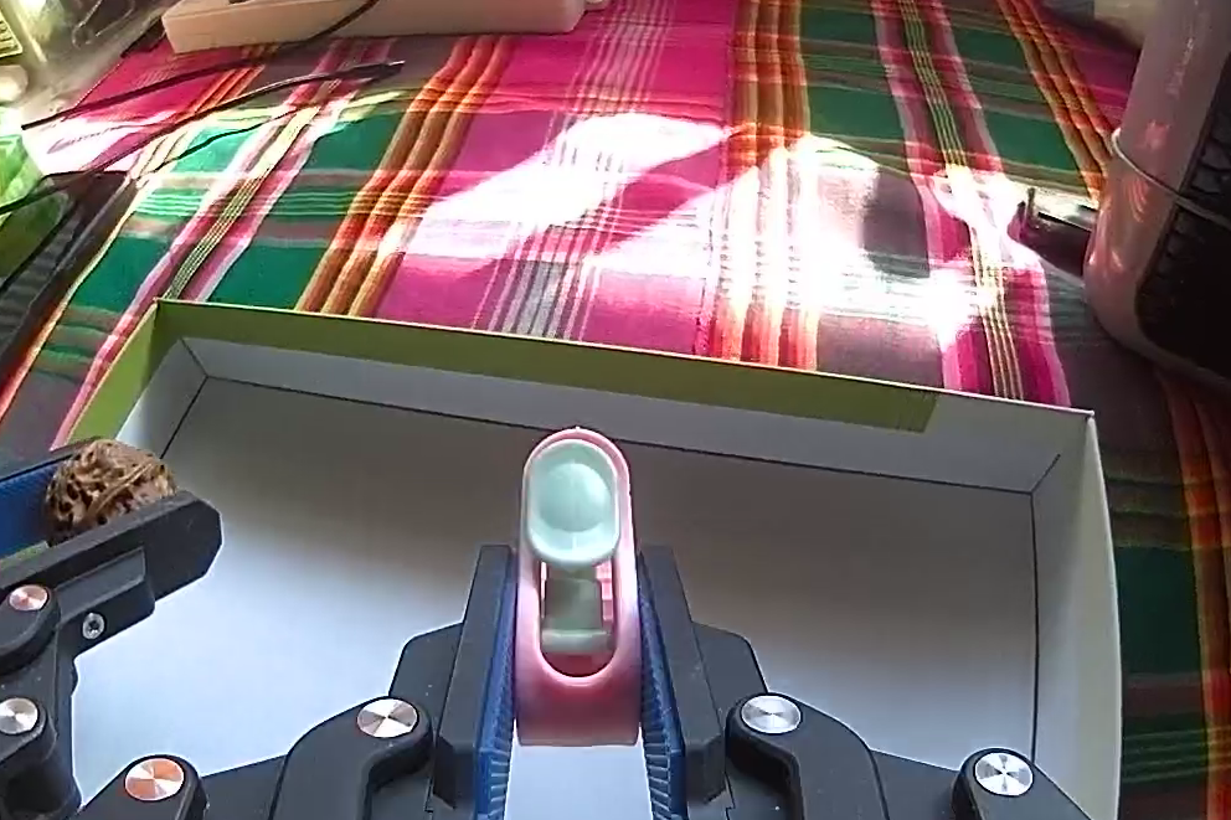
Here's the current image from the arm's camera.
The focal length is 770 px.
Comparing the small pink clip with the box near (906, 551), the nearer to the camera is the small pink clip.
